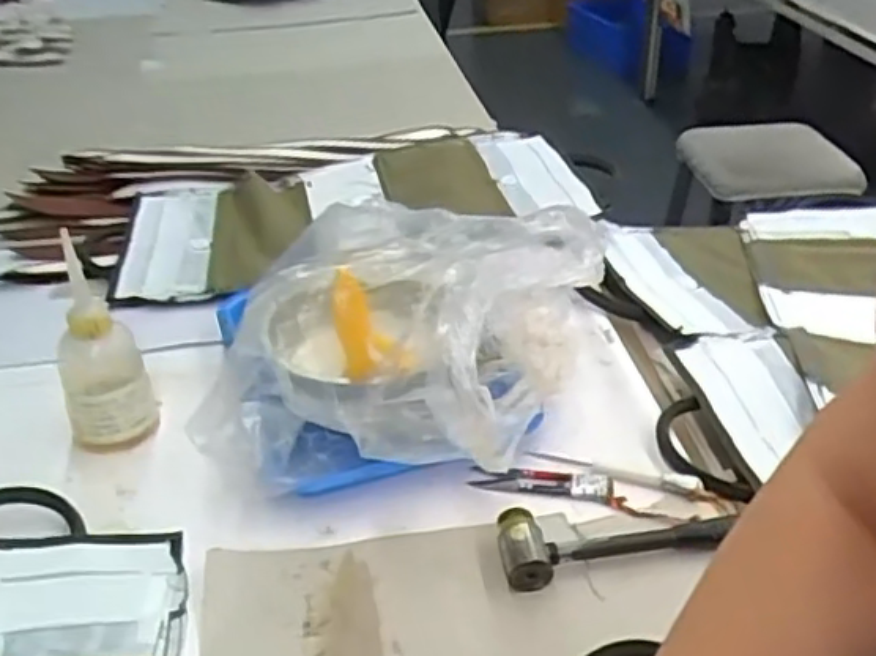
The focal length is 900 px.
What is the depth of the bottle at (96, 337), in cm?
69.7
